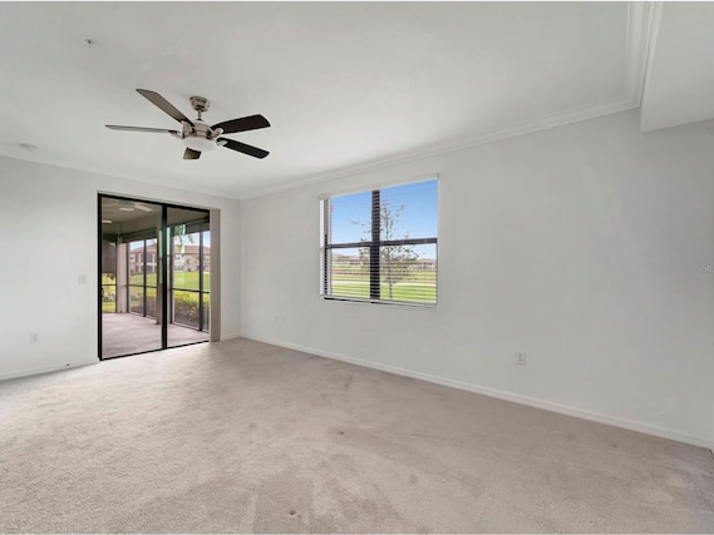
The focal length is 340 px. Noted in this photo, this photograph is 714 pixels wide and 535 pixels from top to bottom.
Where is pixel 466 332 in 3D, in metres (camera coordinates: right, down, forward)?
(1.08, 0.66, 3.46)

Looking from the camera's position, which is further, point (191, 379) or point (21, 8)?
point (191, 379)

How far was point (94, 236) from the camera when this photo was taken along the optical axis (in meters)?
4.21

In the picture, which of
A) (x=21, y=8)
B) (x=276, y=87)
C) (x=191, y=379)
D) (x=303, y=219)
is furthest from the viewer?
(x=303, y=219)

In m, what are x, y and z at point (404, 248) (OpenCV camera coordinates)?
(0.55, -0.22, 4.01)

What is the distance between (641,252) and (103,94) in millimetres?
4155

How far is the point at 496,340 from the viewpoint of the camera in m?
3.27

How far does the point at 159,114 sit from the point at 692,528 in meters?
4.19

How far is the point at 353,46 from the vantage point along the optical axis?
1981 millimetres

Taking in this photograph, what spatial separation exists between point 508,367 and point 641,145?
2.06m

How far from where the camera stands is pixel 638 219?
8.68 feet

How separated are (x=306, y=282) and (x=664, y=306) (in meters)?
3.78

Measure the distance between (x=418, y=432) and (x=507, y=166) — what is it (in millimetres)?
2464

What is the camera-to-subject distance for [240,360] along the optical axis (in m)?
4.41

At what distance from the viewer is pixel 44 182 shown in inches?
151

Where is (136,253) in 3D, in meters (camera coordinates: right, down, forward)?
(-3.50, -0.22, 5.27)

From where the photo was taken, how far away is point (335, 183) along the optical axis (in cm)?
463

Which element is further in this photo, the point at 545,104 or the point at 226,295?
the point at 226,295

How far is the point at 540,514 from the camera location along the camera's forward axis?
173 cm

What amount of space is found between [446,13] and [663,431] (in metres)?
3.14

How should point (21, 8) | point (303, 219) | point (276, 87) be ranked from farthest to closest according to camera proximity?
point (303, 219) → point (276, 87) → point (21, 8)

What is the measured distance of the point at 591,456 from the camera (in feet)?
7.43

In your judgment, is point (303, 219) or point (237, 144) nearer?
point (237, 144)
